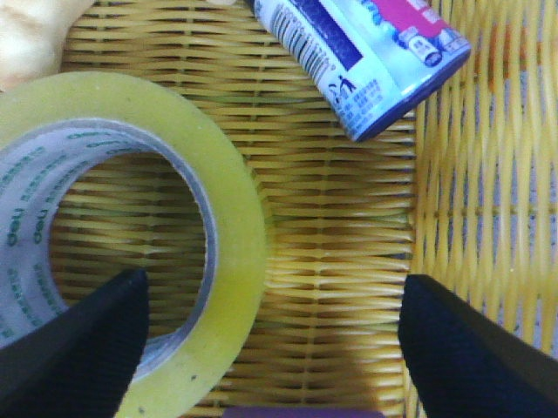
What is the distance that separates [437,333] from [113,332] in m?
0.067

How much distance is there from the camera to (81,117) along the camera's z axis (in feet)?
0.436

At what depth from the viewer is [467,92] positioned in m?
0.158

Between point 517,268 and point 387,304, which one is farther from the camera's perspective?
point 387,304

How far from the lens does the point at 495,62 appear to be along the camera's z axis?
0.490ft

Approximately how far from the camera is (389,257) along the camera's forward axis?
0.175 metres

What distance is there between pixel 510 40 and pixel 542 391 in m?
0.125

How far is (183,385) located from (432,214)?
0.350ft

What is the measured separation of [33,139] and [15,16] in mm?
56

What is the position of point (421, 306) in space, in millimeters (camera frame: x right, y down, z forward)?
(33, 25, 98)

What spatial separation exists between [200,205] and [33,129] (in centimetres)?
5.7

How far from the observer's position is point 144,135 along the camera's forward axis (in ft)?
0.434

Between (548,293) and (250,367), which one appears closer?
(548,293)

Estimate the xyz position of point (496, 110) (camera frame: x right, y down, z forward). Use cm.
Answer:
(7.5, -3.0, 14.8)

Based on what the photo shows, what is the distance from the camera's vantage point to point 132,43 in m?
0.184

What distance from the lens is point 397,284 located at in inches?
6.80

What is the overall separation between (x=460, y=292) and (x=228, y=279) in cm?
8.2

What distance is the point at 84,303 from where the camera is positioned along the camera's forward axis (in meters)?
0.097

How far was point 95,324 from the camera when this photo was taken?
87 millimetres

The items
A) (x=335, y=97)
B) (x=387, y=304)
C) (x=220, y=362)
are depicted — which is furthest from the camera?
(x=387, y=304)

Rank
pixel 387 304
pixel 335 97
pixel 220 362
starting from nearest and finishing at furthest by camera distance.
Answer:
pixel 220 362 < pixel 335 97 < pixel 387 304

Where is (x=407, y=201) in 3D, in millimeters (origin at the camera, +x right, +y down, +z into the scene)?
(53, 1, 173)

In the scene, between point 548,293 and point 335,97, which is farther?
point 335,97
